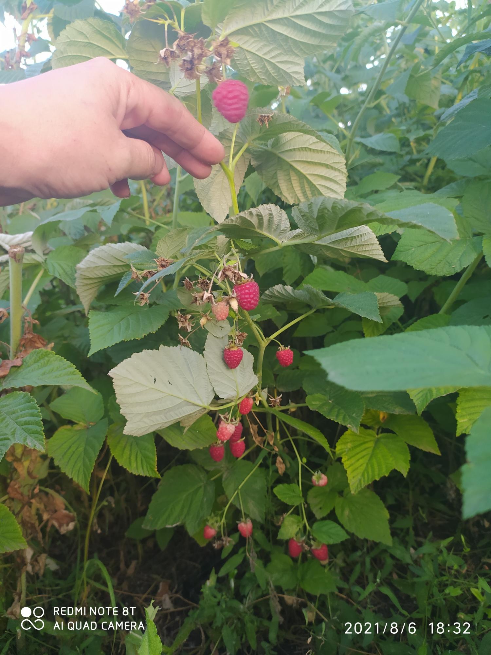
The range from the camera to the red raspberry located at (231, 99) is twelve inches.
